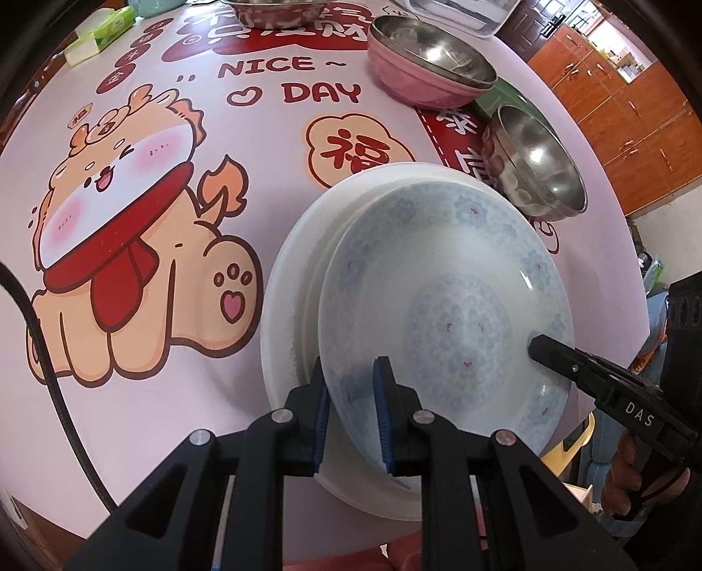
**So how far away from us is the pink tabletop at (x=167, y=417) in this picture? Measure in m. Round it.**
0.11

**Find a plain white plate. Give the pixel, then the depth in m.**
(x=294, y=281), 0.12 meters

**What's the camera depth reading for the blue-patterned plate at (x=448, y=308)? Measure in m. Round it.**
0.15

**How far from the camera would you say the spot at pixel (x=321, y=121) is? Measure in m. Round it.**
0.17

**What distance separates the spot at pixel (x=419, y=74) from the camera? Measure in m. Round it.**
0.15

